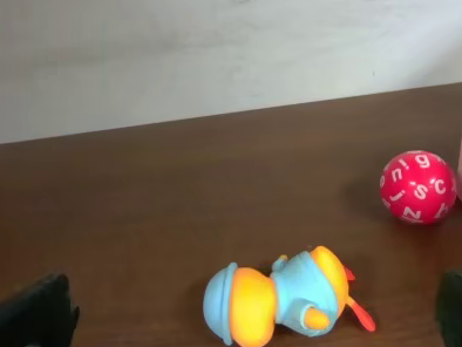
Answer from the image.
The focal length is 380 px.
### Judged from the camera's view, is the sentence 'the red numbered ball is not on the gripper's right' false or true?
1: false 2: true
1

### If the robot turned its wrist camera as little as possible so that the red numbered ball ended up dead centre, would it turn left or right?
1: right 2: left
1

